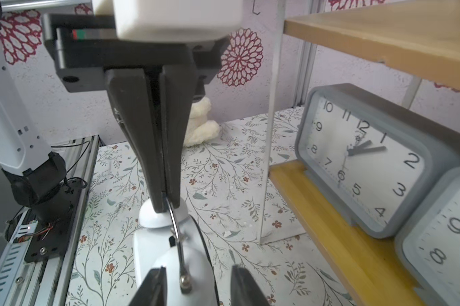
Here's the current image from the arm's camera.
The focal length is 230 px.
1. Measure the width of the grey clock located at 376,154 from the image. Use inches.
Something like 5.8 inches.
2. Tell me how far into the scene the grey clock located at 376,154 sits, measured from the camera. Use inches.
Maybe 8.3 inches.
